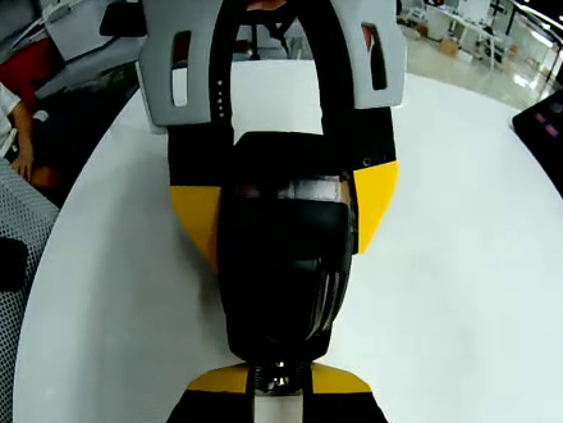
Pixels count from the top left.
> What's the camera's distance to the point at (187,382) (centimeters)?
11.8 centimeters, roughly.
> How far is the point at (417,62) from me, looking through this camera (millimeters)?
The depth is 2207 millimeters.
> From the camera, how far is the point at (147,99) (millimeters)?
83 millimeters, roughly.
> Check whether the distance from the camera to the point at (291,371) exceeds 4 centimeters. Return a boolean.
true
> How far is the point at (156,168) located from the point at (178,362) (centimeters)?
16.6 centimeters or so.
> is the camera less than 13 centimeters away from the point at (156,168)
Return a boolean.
false
